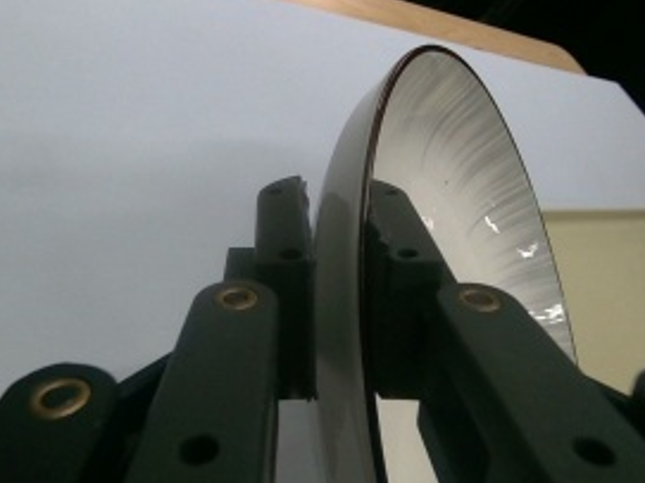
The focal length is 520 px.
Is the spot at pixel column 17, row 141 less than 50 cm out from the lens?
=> Yes
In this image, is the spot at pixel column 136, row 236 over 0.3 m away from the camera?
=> No
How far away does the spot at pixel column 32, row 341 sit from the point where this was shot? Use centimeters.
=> Somewhere near 18.6 cm.
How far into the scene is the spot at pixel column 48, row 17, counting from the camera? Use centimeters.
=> The depth is 28.0 cm.
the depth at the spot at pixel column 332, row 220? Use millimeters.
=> The spot at pixel column 332, row 220 sits about 101 mm away.
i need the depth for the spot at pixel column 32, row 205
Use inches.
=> It's about 8.4 in away.
